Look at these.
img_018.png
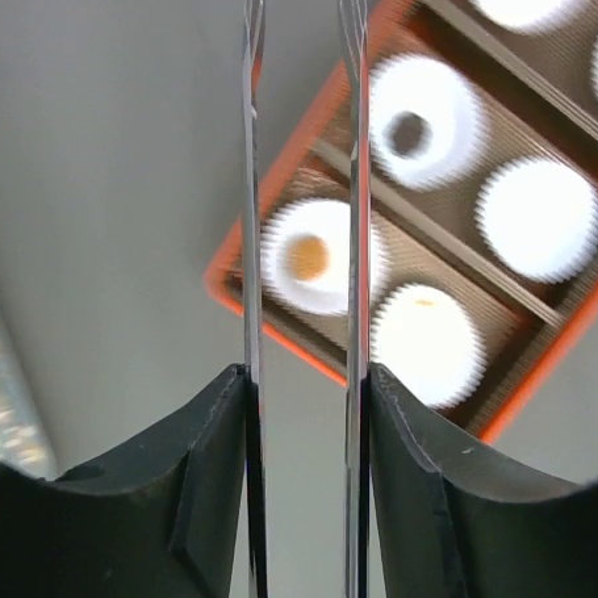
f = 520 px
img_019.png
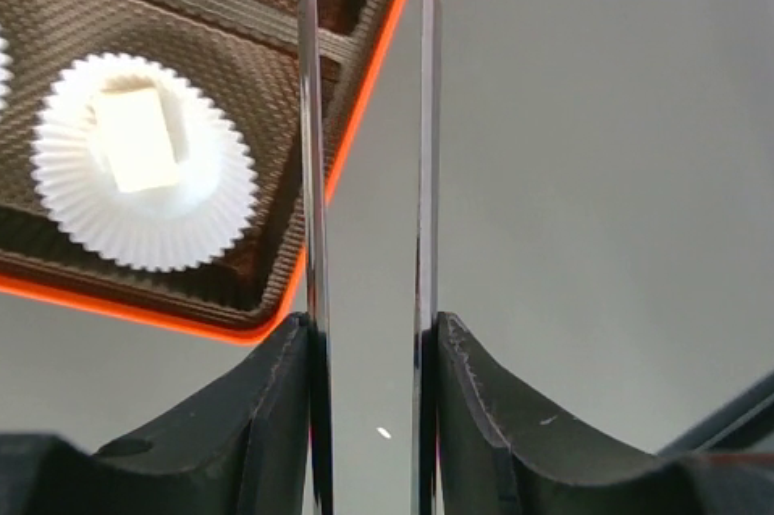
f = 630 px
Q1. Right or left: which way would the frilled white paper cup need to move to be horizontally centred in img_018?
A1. Left.

